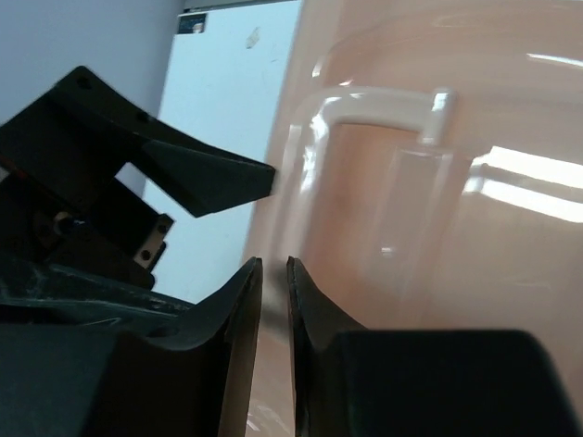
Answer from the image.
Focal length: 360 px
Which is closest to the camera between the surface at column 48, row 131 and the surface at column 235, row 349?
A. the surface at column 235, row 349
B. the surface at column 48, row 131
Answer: A
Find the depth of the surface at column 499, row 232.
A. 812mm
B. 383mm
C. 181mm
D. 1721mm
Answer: C
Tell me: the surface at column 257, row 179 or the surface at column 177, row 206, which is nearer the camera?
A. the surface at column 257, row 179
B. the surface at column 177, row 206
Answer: A
